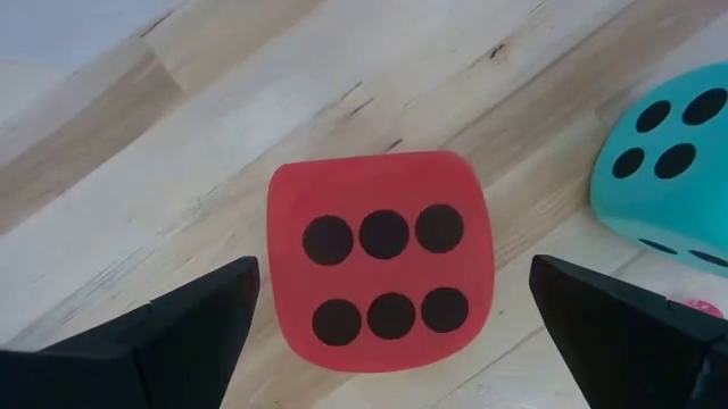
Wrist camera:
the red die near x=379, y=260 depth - 12 cm
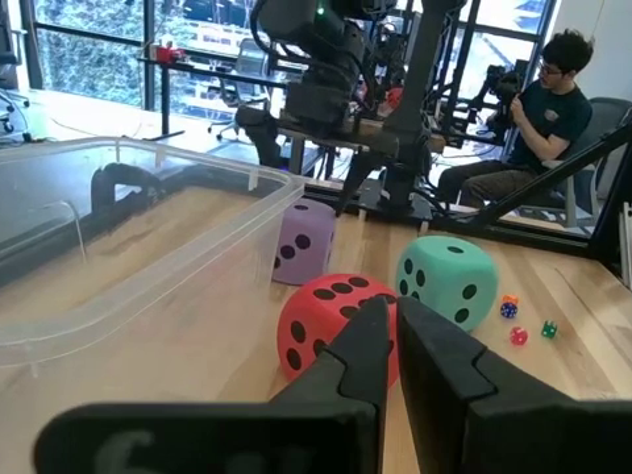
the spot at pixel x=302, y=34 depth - 41 cm
